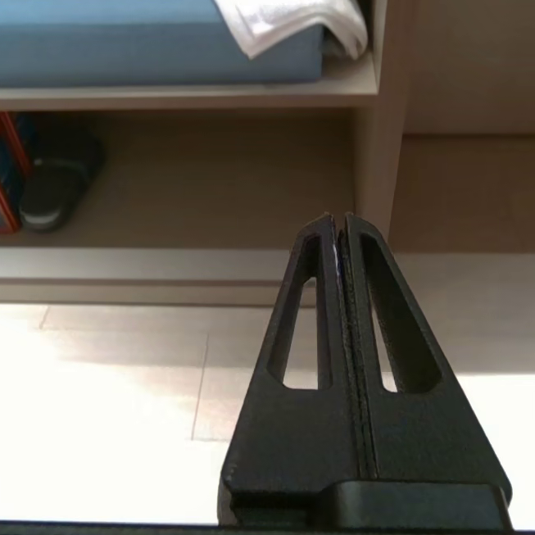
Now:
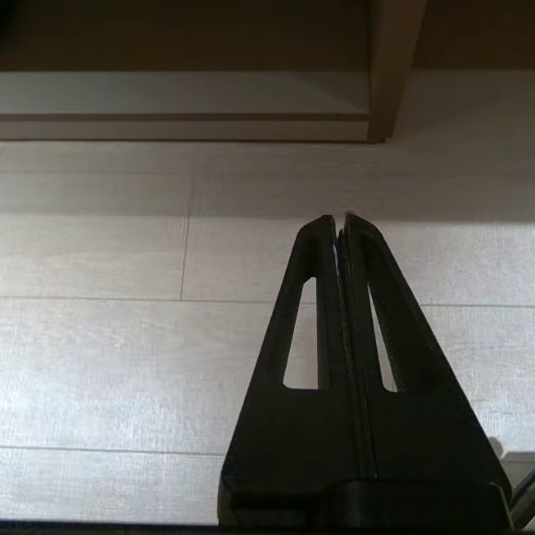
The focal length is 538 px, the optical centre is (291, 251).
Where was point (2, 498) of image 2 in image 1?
out of view
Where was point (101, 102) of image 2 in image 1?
[140, 270]
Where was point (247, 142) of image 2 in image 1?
[257, 307]
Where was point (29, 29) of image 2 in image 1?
[88, 218]
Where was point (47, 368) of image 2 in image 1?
[61, 501]
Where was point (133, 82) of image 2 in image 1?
[168, 256]
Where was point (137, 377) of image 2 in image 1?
[145, 510]
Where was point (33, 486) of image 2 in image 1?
out of view
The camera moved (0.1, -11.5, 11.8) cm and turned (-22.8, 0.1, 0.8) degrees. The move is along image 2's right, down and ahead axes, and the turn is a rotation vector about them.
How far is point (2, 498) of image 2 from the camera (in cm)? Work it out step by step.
In image 1: out of view, so can't triangulate
Depth by eye ≈ 65.1 cm
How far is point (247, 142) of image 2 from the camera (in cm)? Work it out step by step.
In image 1: (257, 307)
Lens distortion: small
With the camera's turn undone = (257, 307) rotated by (22.8, -0.1, -0.8) degrees = (254, 88)
Shift in y = 88 − 142 = -54 px
Pixels from centre = 88 − 251 = -163 px
Depth = (focal length × move down − pixels from centre × move ahead) / shift = (538 × (-11.5) − (-163) × 11.8) / (-54) = (-6187 − (-1923.4)) / (-54) = -4263.6 / (-54) = 79.0 cm
